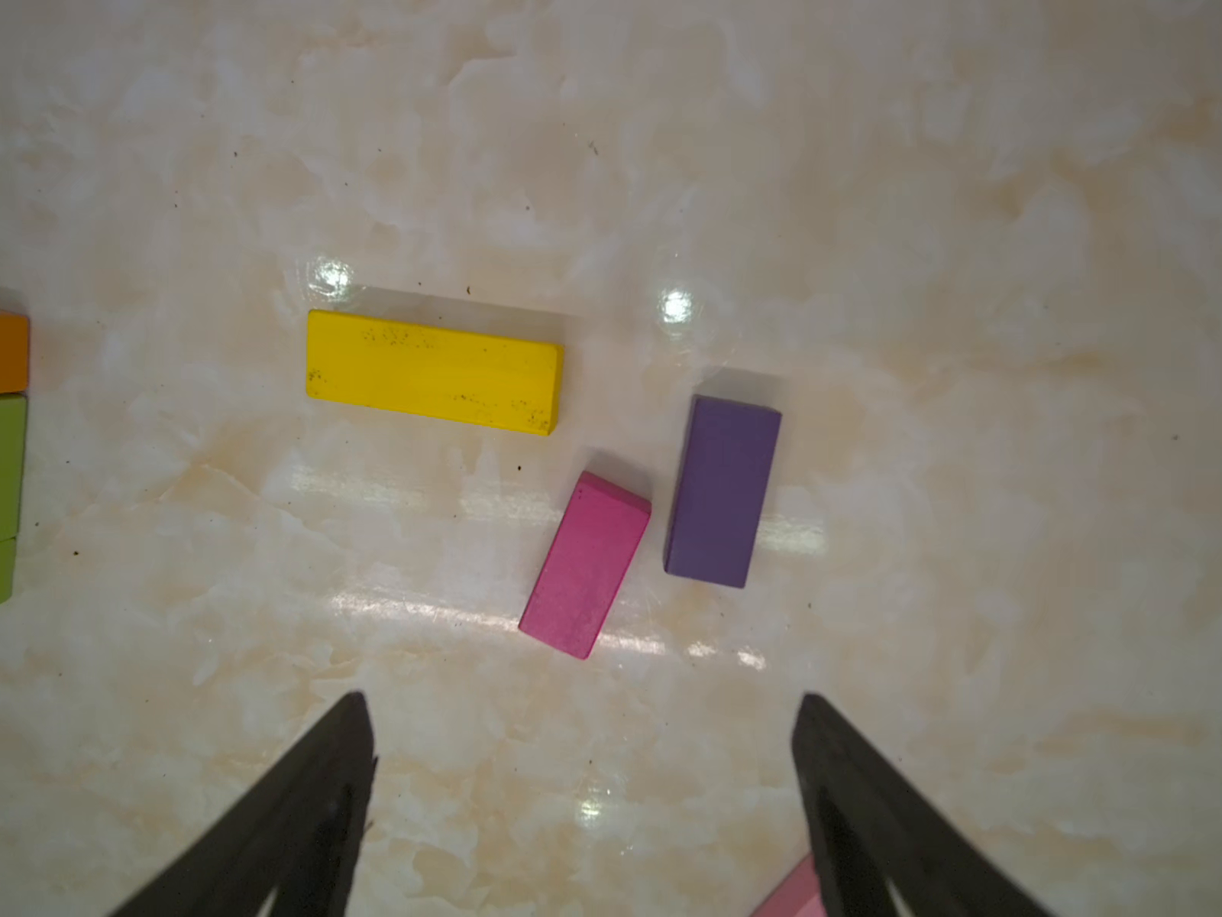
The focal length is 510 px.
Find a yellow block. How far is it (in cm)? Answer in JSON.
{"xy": [443, 374], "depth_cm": 18.4}
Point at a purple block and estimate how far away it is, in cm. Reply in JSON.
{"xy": [733, 431], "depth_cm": 17.7}
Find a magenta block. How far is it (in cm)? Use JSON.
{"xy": [606, 517], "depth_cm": 18.6}
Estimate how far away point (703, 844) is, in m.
0.22
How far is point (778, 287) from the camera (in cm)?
18.4
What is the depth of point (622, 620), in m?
0.21
